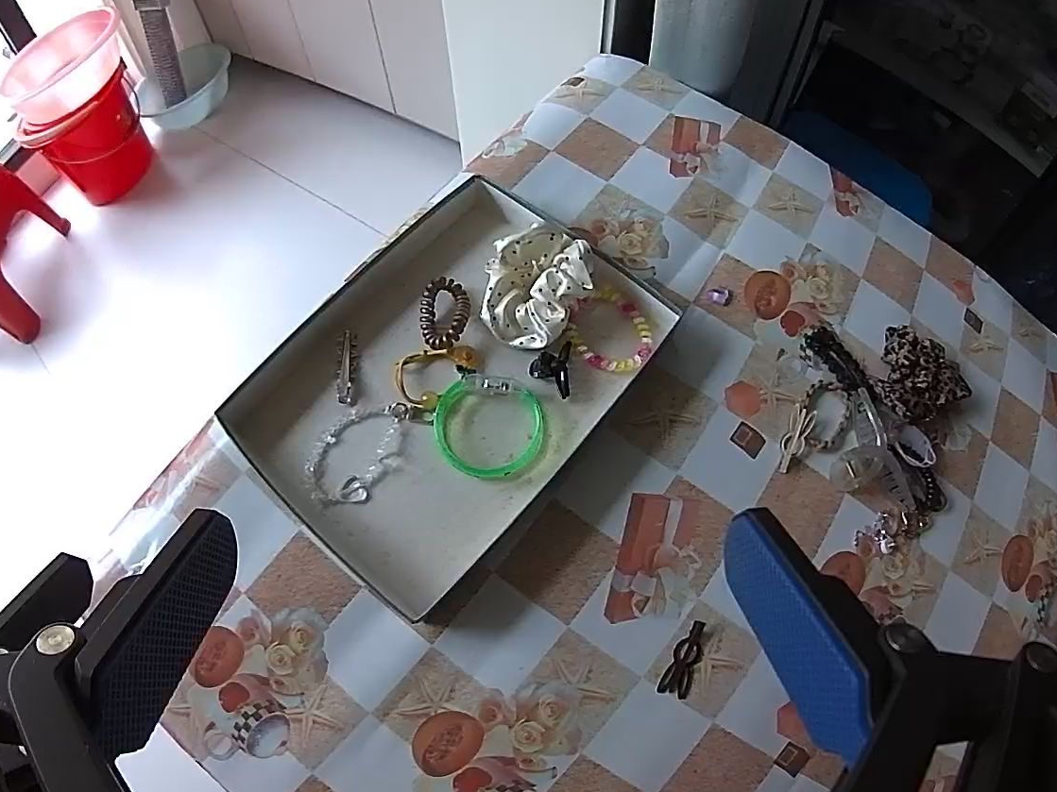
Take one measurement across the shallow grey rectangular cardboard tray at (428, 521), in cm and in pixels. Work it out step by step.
True span ≈ 21.8 cm
Edges: (343, 285), (545, 487)
Span in pixels = sqrt((545 - 343)^2 + (487 - 285)^2) = 286 px
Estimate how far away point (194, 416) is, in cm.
107.7
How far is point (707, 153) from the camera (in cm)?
53.5
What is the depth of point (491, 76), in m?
0.81
